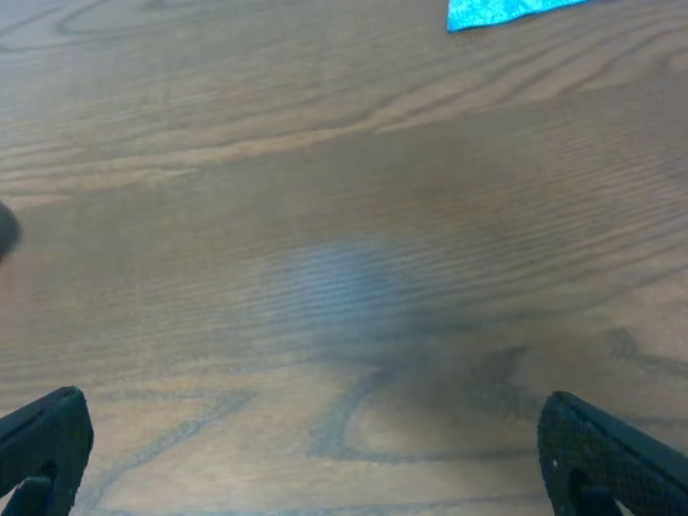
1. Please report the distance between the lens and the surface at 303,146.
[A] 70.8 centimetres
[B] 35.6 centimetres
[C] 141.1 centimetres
B
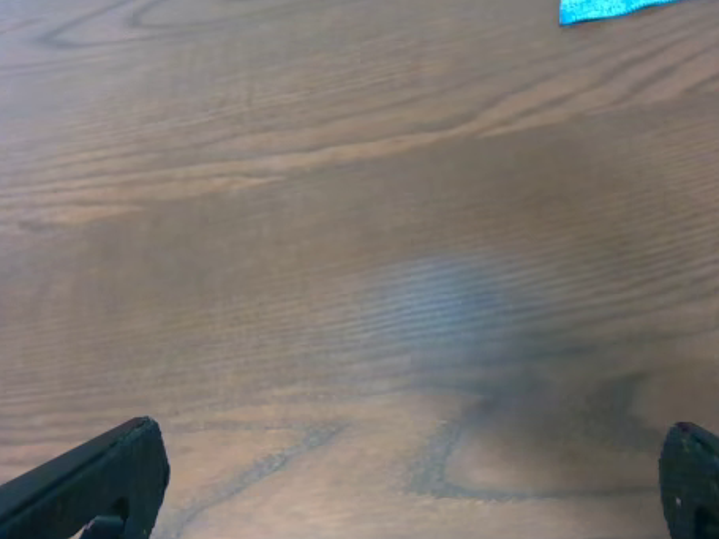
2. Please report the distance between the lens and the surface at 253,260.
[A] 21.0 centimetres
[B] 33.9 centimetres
B
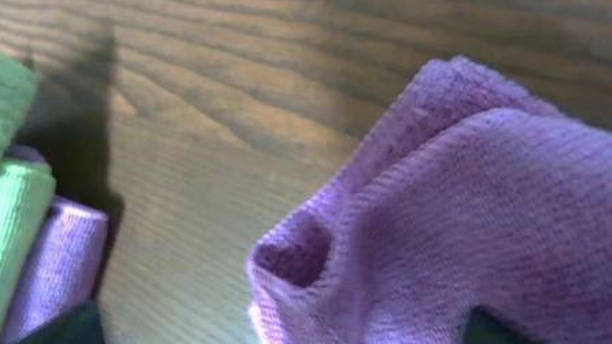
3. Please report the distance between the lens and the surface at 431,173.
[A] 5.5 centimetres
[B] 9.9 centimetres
B
